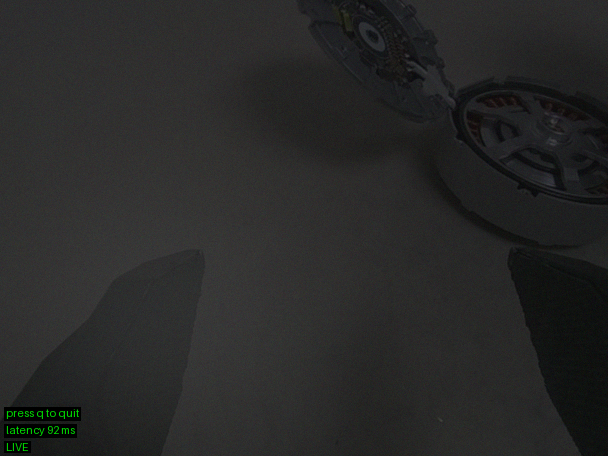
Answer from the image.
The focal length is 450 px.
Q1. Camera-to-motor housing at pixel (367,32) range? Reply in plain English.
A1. Seen from the camera, the motor housing at pixel (367,32) lies at a depth of 197 millimetres.

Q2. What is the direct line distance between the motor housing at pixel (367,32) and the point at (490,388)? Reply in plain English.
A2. In the real scene, the motor housing at pixel (367,32) and the point at (490,388) are separated by 152 millimetres, point to point.

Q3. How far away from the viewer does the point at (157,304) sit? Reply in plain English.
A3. Seen from the camera, the point at (157,304) lies at a depth of 75 millimetres.

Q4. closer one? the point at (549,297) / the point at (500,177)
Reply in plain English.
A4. Checking the point at (549,297) against the point at (500,177), the one with less depth is the point at (549,297).

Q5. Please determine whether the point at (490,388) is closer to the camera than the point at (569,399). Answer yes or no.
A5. no

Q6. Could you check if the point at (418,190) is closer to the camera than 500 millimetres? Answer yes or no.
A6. yes

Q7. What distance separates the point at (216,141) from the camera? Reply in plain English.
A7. The distance between the lens and the point at (216,141) is 213 millimetres.

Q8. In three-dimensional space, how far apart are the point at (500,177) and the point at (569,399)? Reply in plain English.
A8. The segment joining the point at (500,177) and the point at (569,399) has a length of 117 millimetres.

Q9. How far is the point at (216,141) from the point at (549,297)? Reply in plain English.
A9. The straight-line distance between the point at (216,141) and the point at (549,297) is 164 millimetres.

